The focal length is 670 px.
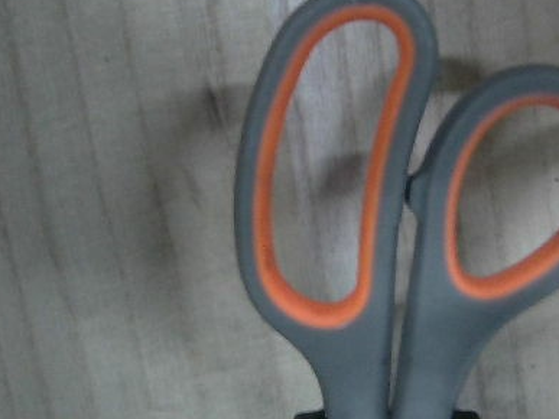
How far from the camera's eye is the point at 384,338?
13.8 cm

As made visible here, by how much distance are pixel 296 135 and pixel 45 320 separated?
0.077 metres

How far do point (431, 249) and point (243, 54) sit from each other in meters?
0.068

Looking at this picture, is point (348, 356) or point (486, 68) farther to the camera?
point (486, 68)

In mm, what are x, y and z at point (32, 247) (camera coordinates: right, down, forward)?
(-60, 9, 170)

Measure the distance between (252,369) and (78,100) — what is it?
0.260ft

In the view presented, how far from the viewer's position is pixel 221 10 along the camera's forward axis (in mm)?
164

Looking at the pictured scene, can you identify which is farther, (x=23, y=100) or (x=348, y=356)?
(x=23, y=100)

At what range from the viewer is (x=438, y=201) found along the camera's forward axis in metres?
0.130

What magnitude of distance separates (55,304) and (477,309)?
10.3cm

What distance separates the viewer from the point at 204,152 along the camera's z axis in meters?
0.168

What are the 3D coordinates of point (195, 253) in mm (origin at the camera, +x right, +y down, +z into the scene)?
(-21, 11, 171)

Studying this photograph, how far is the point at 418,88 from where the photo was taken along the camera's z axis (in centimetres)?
12.7

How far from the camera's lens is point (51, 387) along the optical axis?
174mm

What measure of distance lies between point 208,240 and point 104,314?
0.032 m

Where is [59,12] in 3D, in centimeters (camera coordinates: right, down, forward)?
(-5.1, -4.6, 16.3)

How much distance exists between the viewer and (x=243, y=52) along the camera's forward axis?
16.5 cm

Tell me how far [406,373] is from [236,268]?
0.172ft

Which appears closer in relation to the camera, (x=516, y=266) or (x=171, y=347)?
(x=516, y=266)

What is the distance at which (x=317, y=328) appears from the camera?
0.138 m

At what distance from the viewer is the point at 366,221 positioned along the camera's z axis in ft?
0.443
